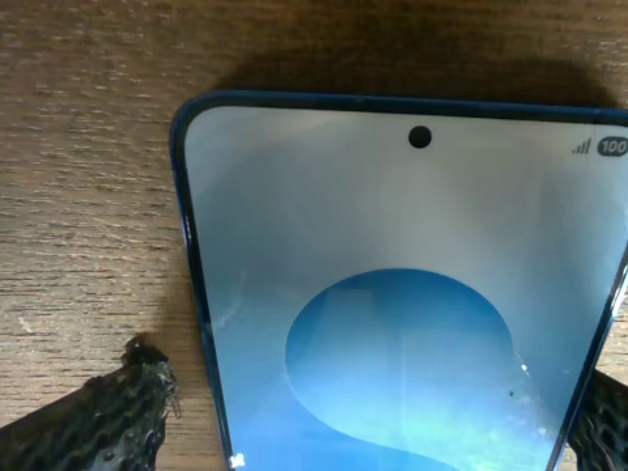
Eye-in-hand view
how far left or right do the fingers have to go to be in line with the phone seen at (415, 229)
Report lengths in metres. 0.008 m right.
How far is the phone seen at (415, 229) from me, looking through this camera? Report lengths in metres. 0.069 m.
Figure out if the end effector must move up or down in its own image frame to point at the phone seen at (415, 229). Up.
